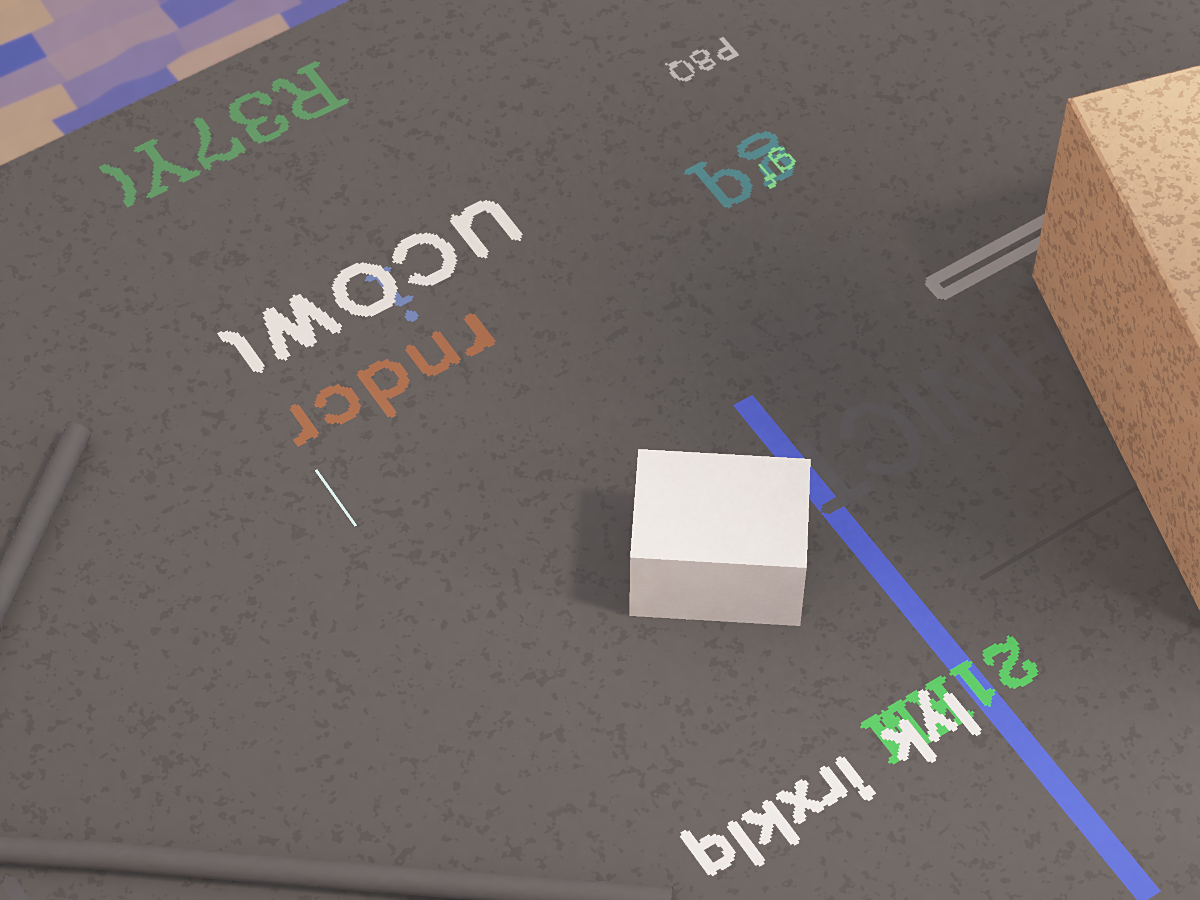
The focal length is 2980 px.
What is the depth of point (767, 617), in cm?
66.8
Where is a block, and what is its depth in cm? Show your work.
Position in the image: (719, 537)
Endpoints: (632, 532), (806, 542)
Span in pixels = sqrt((806 - 632)**2 + (542 - 532)**2) = 174 px
Physical span ~ 3.8 cm
Distance from the camera = focal length * physical span / span in pixels = 2980 * 3.8 / 174 = 65.1 cm
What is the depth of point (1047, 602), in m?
0.67
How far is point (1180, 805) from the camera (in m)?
0.65
